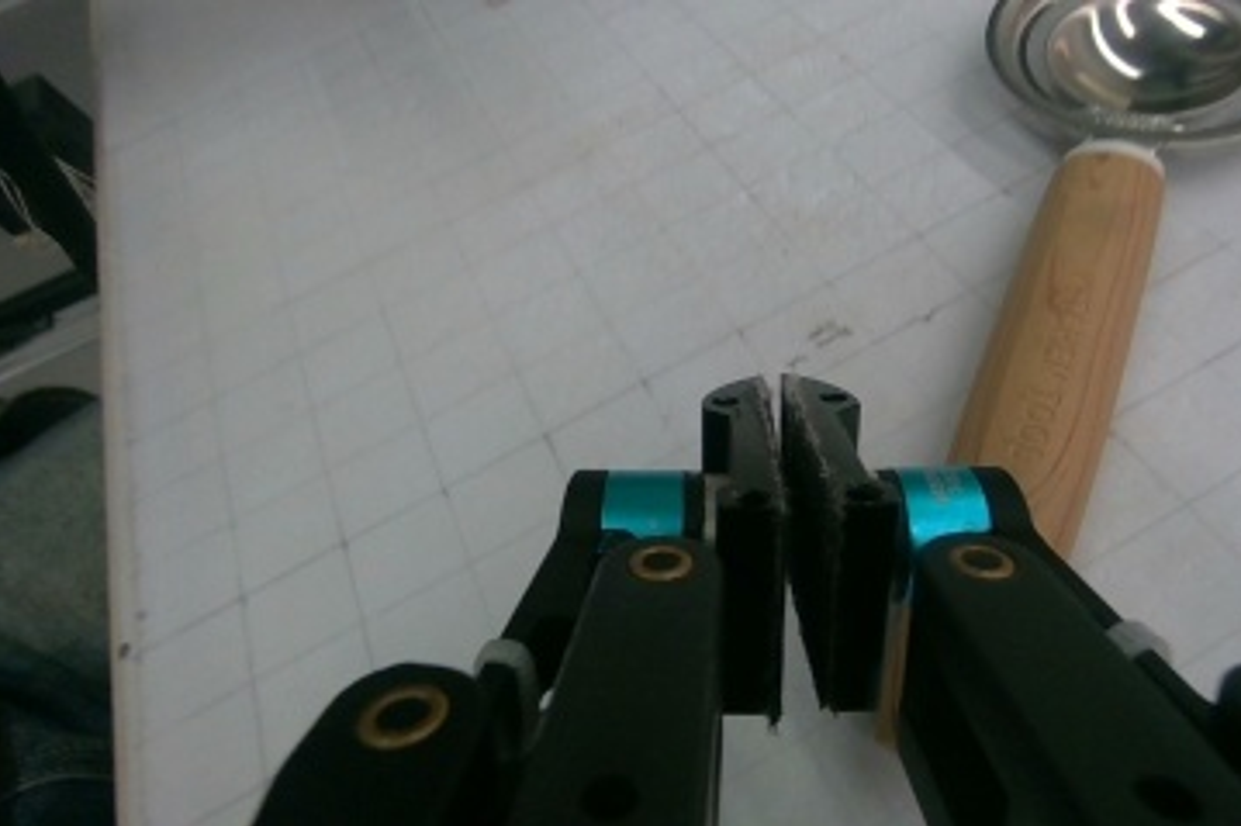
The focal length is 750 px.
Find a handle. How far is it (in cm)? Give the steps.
Location: (1042, 388)
Edges: (1001, 321), (1123, 357)
Apparent size = sqrt((1123 - 1001)**2 + (357 - 321)**2) = 127 px
Real size ~ 2.1 cm
Depth = focal length * real size / apparent size = 750 * 2.1 / 127 = 12.4 cm
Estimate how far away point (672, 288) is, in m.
0.17
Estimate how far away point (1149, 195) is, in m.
0.14
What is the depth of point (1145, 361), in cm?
14.2
